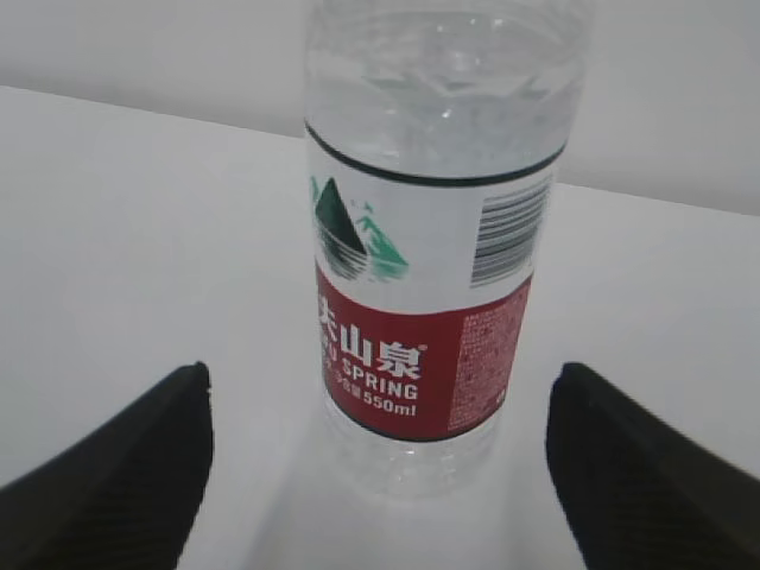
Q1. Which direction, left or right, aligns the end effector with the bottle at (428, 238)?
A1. right

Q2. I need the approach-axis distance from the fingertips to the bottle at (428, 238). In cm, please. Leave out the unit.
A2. 2.0

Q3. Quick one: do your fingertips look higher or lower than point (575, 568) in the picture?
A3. higher

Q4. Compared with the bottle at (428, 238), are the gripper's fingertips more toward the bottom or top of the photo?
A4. bottom

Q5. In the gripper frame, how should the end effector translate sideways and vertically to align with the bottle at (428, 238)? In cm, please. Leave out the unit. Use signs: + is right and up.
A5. 1.2, 2.5

